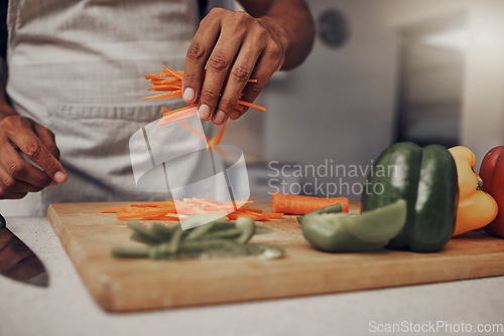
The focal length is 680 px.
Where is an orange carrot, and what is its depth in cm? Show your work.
Location: (302, 203)
Endpoints: (271, 203), (347, 203)
Size in pixels = 347 - 271 = 76 px
Real size ≈ 8.3 cm
Distance = focal length * real size / size in pixels = 680 * 8.3 / 76 = 74.3 cm
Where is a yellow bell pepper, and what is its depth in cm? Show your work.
Location: (471, 194)
Endpoints: (462, 146), (477, 227)
Size in pixels = sqrt((477 - 462)^2 + (227 - 146)^2) = 82 px
Real size ≈ 7.9 cm
Distance = focal length * real size / size in pixels = 680 * 7.9 / 82 = 65.5 cm
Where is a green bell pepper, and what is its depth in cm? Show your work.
Location: (418, 193)
Endpoints: (398, 143), (436, 249)
Size in pixels = sqrt((436 - 398)^2 + (249 - 143)^2) = 113 px
Real size ≈ 9.7 cm
Distance = focal length * real size / size in pixels = 680 * 9.7 / 113 = 58.4 cm
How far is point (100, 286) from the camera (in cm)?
48.4
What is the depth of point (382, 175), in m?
0.596
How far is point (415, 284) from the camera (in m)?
0.561
